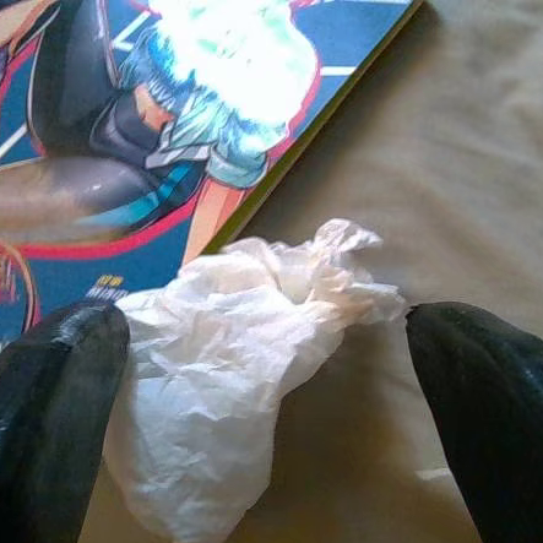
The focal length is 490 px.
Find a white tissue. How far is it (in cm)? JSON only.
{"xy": [250, 318], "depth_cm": 9.6}
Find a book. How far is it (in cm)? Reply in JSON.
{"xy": [71, 147], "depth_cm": 12.4}
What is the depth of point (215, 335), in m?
0.096
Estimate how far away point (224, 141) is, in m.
0.122
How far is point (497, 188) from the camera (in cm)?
12.9
